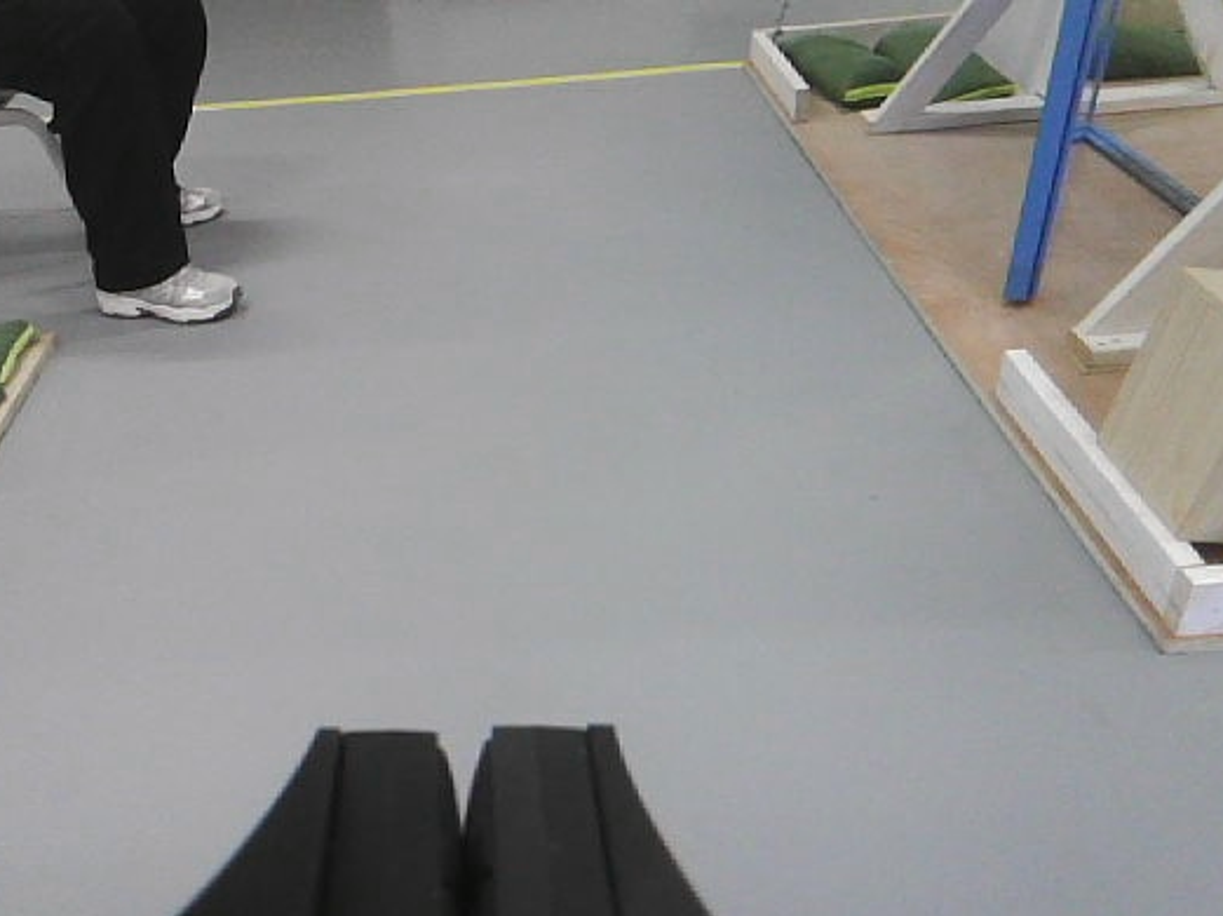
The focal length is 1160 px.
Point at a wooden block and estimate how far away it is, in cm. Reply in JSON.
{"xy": [1174, 428], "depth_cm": 134.9}
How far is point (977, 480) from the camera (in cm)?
161.9
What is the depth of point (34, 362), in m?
2.117
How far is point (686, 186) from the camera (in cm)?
258.7
